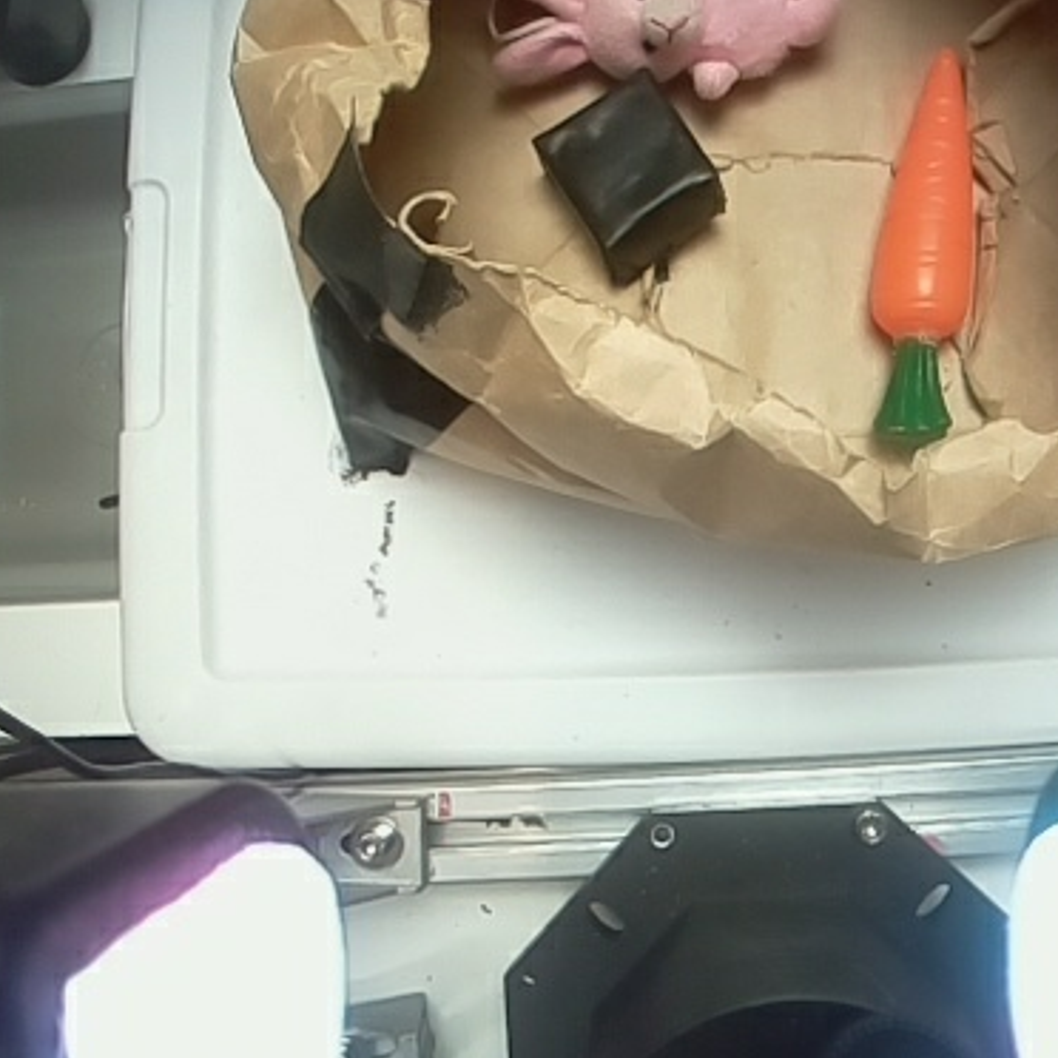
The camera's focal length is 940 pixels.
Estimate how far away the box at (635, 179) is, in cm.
27.3
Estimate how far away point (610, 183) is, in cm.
27.1
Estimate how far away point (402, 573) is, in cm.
29.5
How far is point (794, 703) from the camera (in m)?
0.290
